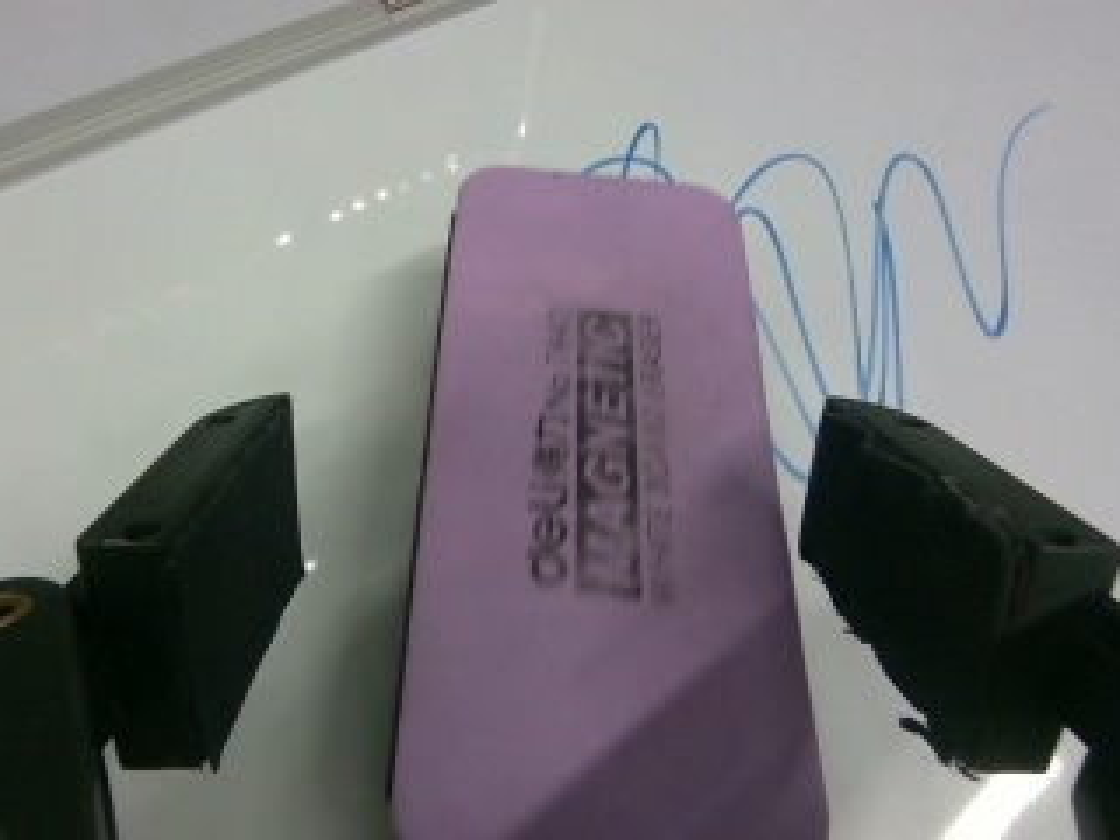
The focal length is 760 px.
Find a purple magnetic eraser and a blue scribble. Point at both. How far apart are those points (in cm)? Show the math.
Purple magnetic eraser: at (610, 708), depth ≈ 7.9 cm
Blue scribble: at (876, 330), depth ≈ 15.9 cm
Difference across the image ≈ 8.5 cm
Depth difference = 15.9 - 7.9 = 8.0 cm
Straight-line distance = sqrt(difference across the image^2 + depth difference^2) = sqrt(8.5^2 + 8.0^2) = 11.7 cm
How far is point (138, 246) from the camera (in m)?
0.155
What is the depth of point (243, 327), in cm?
14.7
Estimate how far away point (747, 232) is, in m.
0.170
